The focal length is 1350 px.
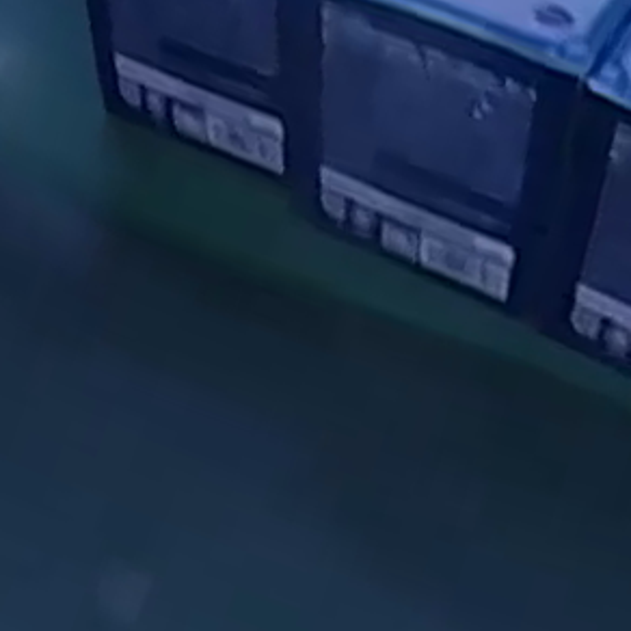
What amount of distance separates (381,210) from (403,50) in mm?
60

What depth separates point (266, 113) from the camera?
413mm

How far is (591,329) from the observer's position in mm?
378

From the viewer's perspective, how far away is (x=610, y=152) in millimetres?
332

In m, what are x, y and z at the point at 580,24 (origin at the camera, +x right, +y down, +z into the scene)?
(0.062, -0.068, 0.332)

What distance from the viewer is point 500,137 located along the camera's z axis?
0.353 metres

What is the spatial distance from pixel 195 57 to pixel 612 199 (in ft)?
0.469

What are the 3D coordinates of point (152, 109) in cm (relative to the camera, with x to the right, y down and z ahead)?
(-5.3, -6.6, 43.9)

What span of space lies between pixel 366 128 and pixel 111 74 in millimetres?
103

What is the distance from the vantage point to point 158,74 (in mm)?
431

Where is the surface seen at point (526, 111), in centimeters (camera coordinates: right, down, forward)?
(5.1, -5.0, 34.3)

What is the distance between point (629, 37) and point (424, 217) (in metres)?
0.084

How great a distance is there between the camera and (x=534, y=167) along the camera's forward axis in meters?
0.352

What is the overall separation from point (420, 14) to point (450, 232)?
69 mm

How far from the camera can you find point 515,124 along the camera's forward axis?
347 mm

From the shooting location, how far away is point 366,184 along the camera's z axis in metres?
0.396

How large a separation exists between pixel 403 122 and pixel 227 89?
0.070 metres

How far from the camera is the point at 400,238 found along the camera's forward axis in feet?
1.319
